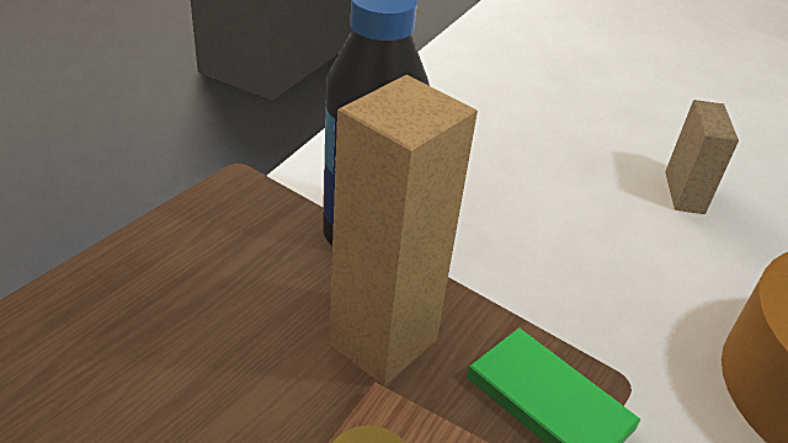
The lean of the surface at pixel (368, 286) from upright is 0°.
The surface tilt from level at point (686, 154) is 90°.
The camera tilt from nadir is 50°.
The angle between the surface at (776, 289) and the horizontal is 0°.
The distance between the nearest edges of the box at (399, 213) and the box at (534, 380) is 24 millimeters.
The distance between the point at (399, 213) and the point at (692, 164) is 243 millimeters.
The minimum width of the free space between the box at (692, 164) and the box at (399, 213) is 193 millimeters.
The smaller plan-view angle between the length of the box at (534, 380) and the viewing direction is 48°.
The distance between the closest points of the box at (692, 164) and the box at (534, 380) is 161 millimeters.
